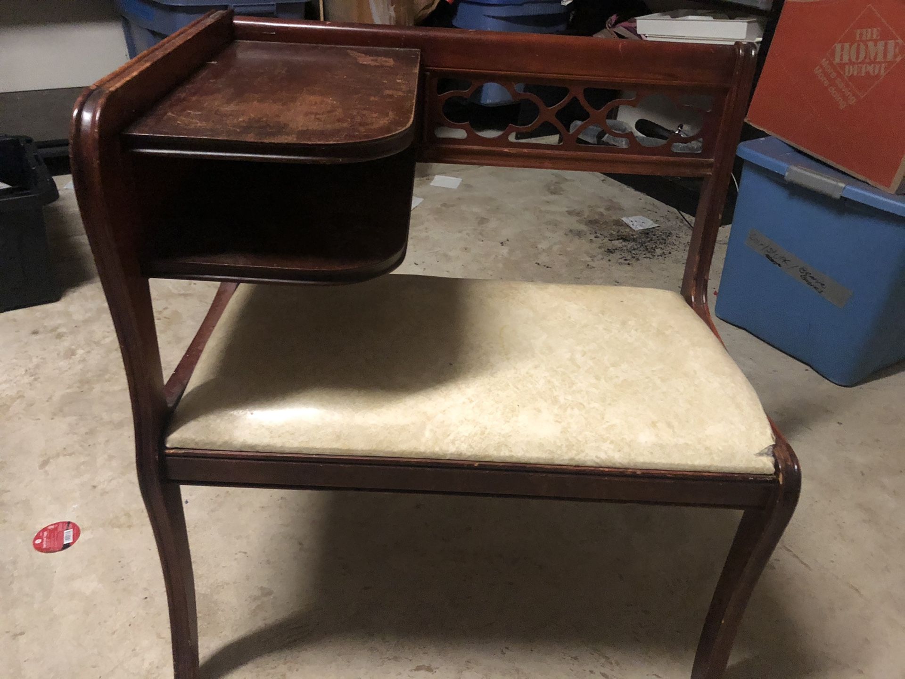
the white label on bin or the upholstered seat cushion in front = upholstered seat cushion
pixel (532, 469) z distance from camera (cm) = 98.8
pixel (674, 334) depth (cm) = 114.9
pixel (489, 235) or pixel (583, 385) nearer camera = pixel (583, 385)
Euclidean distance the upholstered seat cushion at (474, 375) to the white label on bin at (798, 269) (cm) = 104.3
